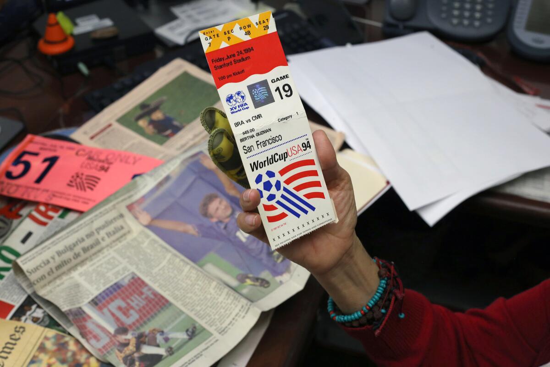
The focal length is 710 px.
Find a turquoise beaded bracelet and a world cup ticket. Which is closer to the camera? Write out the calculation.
Turquoise beaded bracelet: at (362, 309), depth ~ 68.9 cm
World cup ticket: at (268, 125), depth ~ 60.8 cm
Depths: 60.8 < 68.9
Closer to the camera: world cup ticket
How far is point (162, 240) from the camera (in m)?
0.743
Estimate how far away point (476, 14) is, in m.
1.026
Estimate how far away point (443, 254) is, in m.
0.997
